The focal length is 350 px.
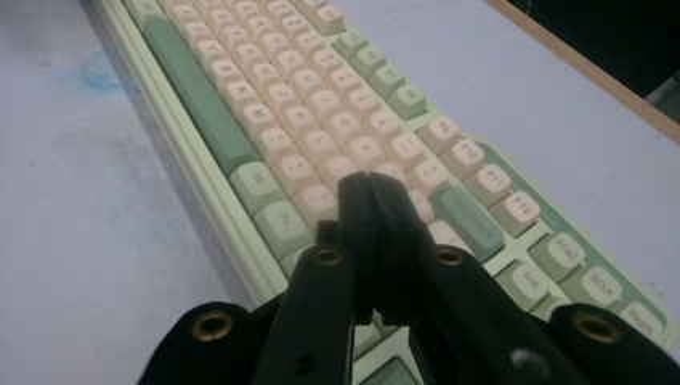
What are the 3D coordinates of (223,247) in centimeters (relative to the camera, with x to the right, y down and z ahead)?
(-5.3, 2.6, 16.1)

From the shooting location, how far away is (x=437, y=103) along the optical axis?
26.7 centimetres

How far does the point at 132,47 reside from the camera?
19.7 cm

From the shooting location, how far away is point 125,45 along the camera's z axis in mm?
198

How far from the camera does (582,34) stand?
1455mm

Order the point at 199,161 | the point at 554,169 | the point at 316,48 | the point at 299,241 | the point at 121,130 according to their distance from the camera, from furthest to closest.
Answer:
the point at 554,169 > the point at 316,48 > the point at 121,130 > the point at 199,161 > the point at 299,241

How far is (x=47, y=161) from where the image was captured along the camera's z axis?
0.542 feet

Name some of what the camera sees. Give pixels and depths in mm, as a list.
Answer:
- cream keys (321, 105): 187 mm

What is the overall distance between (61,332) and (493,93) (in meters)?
0.316

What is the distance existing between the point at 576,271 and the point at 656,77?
62.20 inches

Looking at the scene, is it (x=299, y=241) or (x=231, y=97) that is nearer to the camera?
(x=299, y=241)

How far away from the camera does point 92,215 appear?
6.11 inches

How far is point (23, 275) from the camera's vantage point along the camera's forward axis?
135 millimetres

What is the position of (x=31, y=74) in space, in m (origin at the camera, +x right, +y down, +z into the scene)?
(-0.172, -0.066, 0.193)

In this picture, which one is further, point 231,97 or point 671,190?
point 671,190

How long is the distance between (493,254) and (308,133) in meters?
0.105

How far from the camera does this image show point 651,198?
26.1 centimetres

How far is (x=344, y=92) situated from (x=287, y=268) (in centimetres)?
10.7
